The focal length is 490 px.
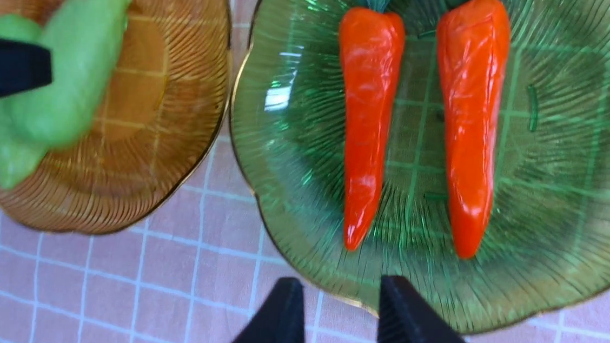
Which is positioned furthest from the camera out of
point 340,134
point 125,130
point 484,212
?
point 125,130

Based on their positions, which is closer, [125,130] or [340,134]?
[340,134]

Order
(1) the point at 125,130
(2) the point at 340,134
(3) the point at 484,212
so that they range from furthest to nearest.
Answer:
1. (1) the point at 125,130
2. (2) the point at 340,134
3. (3) the point at 484,212

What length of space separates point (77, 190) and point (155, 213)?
63 mm

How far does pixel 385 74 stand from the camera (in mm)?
268

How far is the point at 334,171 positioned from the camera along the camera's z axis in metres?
0.31

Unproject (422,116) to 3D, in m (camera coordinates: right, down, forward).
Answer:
(0.072, -0.034, 0.300)

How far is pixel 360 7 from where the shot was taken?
0.27 m

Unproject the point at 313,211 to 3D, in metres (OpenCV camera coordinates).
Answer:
(0.006, 0.025, 0.304)

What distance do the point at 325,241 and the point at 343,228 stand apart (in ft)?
0.05

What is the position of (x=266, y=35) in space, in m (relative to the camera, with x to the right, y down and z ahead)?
(-0.023, -0.081, 0.298)

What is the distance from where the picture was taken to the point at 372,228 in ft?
1.00

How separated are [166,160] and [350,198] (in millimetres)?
141

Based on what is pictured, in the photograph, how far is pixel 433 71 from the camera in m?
0.30

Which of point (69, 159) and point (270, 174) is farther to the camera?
point (69, 159)

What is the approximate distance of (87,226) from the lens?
0.35 metres

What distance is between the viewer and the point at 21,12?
0.39 meters

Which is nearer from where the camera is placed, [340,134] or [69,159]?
[340,134]

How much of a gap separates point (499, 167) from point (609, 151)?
56 mm

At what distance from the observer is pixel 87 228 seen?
0.35 m

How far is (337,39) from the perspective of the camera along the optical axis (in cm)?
30.4

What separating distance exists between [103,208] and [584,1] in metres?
0.33

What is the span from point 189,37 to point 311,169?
0.420 feet
